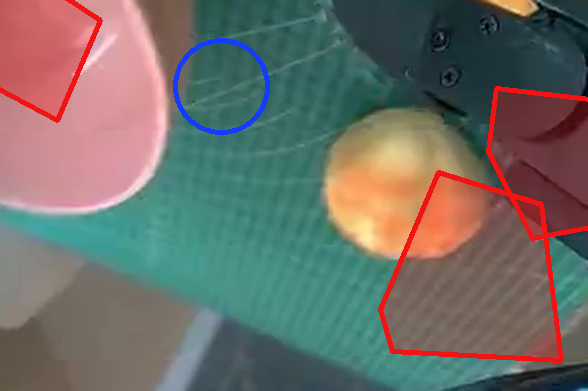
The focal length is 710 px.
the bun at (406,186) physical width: 3.0 inches
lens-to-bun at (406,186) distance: 12.3 inches
